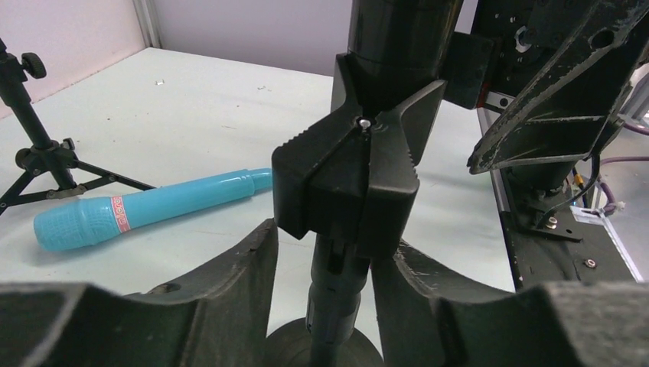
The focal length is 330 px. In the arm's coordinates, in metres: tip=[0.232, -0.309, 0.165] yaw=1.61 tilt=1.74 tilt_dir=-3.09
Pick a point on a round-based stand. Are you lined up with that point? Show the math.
Round-based stand: at (289, 340)
Spot straight below the gripper: (323, 225)
Offset right in the image ≈ -0.019 m
Offset up in the image ≈ 0.015 m (as if seen from straight overhead; perspective puts the point's pixel below the landing spot)
Image right, in the arm's axes = (cos(yaw), sin(yaw)) = (cos(1.61), sin(1.61)) = (-0.039, 0.999)
Image up, in the arm's axes = (-sin(yaw), cos(yaw)) = (-0.999, -0.039)
Move = offset right × image right + offset up × image up = -0.019 × (-0.039, 0.999) + 0.015 × (-0.999, -0.039) = (-0.014, -0.020) m
New position = tip + move = (0.232, -0.309) + (-0.014, -0.020) = (0.218, -0.329) m
Length of the move = √((-0.014)² + (-0.020)²) = 0.024 m
Lined up (within 0.02 m)? 0.024 ≥ 0.02, so no
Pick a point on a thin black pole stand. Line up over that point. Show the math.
Thin black pole stand: at (50, 157)
Spot straight below the gripper: (323, 225)
Offset right in the image ≈ -0.268 m
Offset up in the image ≈ 0.163 m
Image right, in the arm's axes = (cos(yaw), sin(yaw)) = (cos(1.61), sin(1.61)) = (-0.039, 0.999)
Image up, in the arm's axes = (-sin(yaw), cos(yaw)) = (-0.999, -0.039)
Move = offset right × image right + offset up × image up = -0.268 × (-0.039, 0.999) + 0.163 × (-0.999, -0.039) = (-0.152, -0.274) m
New position = tip + move = (0.232, -0.309) + (-0.152, -0.274) = (0.080, -0.583) m
Length of the move = √((-0.152)² + (-0.274)²) = 0.313 m
Lined up already (within 0.02 m)? 0.313 ≥ 0.02, so no
